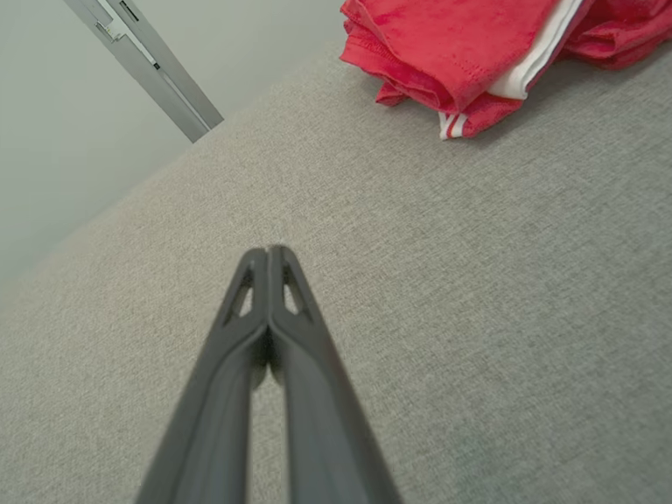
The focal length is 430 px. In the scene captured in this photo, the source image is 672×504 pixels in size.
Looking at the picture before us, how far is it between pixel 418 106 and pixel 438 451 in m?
0.20

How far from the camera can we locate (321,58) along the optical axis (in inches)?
15.89

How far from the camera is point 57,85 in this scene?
0.60 m

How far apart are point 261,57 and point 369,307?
611 mm

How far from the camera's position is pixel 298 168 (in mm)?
295

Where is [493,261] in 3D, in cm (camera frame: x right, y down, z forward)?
(6.5, 0.3, 19.7)

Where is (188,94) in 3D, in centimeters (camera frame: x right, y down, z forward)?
(-24.8, -26.8, 69.1)

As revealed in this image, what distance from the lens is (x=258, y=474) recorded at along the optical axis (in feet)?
0.61

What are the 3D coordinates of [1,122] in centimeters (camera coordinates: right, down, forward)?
(-54.5, -21.1, 60.8)

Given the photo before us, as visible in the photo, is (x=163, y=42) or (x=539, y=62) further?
(x=163, y=42)

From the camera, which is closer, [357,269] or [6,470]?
[357,269]

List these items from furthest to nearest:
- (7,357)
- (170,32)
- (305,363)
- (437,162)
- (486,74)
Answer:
1. (170,32)
2. (7,357)
3. (437,162)
4. (486,74)
5. (305,363)

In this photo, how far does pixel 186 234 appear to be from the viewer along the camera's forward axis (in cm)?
30.9

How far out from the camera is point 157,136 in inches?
27.90

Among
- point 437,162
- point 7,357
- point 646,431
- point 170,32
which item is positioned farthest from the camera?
point 170,32

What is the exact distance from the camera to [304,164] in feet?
0.97

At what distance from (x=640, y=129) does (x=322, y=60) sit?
27.3cm

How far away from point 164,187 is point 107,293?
125mm

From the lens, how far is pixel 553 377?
16.6cm

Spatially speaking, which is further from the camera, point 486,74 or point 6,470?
point 6,470

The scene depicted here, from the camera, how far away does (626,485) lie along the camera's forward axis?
0.14 metres

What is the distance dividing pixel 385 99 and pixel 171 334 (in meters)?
0.20

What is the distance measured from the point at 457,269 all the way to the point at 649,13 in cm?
14.3
